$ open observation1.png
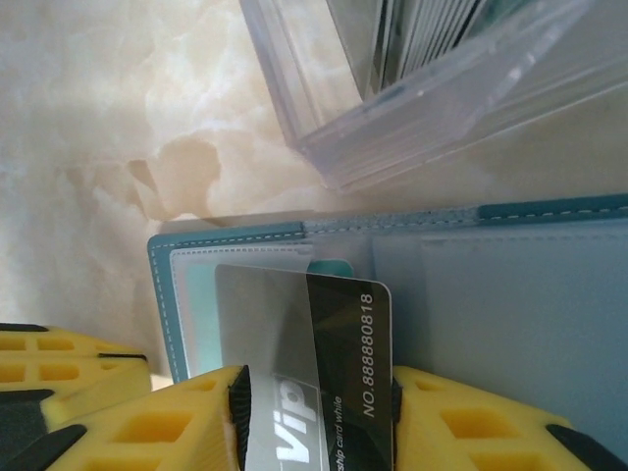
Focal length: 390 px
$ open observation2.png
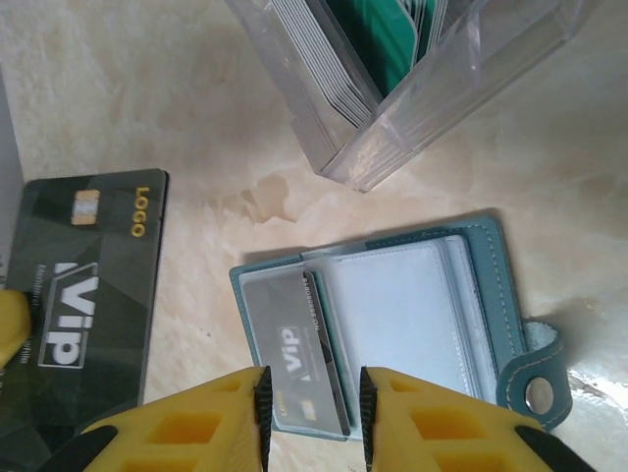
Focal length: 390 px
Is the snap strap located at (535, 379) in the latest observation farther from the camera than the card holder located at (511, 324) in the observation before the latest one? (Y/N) Y
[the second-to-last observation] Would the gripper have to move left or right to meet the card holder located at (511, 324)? right
